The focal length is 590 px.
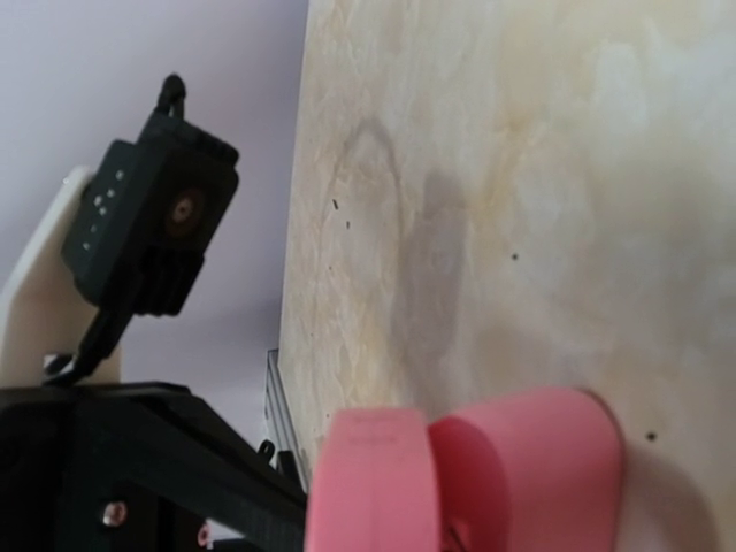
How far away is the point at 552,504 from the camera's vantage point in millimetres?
97

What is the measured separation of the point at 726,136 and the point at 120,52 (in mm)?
415

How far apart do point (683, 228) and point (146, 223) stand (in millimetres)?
123

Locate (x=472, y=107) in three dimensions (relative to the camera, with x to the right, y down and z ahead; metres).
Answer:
(0.032, -0.049, 0.165)

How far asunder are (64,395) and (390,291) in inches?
5.13

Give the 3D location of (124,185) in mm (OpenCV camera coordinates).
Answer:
(-59, -23, 140)

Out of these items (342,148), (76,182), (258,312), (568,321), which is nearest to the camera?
(568,321)

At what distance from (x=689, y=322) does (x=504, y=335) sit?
6.2 cm

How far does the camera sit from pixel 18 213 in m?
0.43

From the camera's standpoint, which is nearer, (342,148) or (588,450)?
(588,450)

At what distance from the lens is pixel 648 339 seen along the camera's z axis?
0.332 ft

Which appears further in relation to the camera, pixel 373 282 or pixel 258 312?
pixel 258 312

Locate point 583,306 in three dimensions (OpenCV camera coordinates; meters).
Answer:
(0.047, 0.006, 0.119)

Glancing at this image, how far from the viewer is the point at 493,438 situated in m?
0.10

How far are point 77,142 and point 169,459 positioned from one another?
368 millimetres

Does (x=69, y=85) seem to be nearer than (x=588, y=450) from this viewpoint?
No

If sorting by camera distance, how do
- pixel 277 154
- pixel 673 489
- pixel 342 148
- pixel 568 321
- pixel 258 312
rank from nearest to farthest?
pixel 673 489, pixel 568 321, pixel 342 148, pixel 277 154, pixel 258 312

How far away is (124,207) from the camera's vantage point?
140mm

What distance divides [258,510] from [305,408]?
287 mm

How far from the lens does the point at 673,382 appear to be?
0.10 m

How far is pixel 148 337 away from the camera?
50.8cm

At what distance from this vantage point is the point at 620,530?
0.349 ft

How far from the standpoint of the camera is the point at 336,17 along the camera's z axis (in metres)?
0.31
